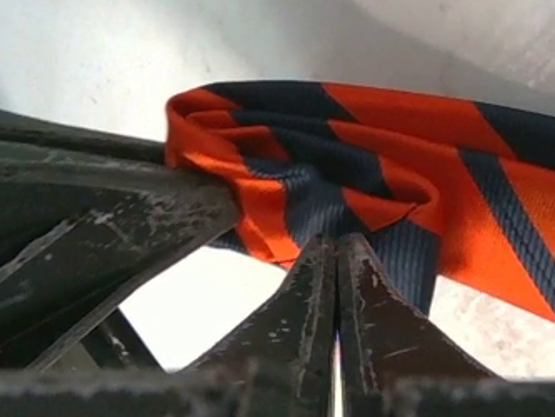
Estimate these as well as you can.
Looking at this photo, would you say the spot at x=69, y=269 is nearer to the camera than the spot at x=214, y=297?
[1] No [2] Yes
[2] Yes
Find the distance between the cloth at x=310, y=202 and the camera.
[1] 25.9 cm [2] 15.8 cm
[2] 15.8 cm
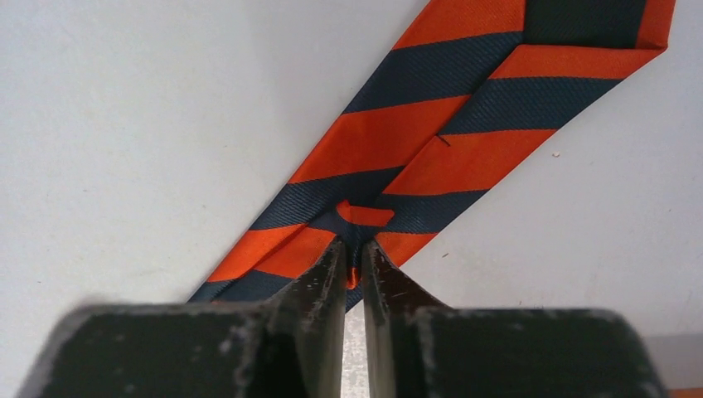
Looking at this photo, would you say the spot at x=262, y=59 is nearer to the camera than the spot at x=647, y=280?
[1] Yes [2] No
[1] Yes
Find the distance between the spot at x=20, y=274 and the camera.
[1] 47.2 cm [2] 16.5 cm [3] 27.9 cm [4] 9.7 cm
[2] 16.5 cm
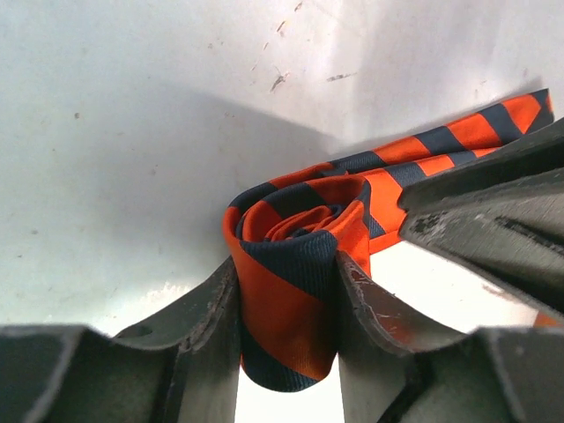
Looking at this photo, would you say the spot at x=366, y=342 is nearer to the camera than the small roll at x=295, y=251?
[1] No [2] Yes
[2] Yes
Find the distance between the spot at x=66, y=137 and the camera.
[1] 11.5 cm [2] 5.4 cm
[1] 11.5 cm
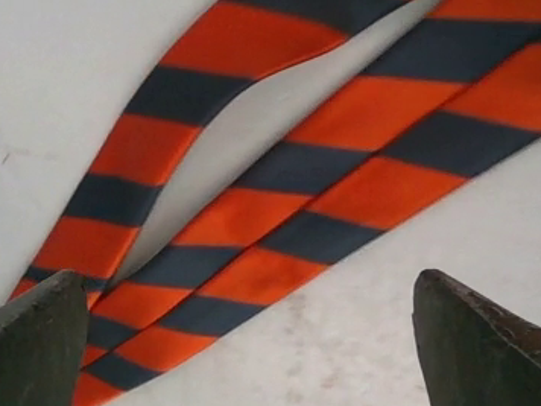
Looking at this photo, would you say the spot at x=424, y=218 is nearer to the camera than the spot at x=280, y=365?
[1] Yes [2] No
[1] Yes
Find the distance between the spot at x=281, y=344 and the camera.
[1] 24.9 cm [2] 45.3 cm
[1] 24.9 cm
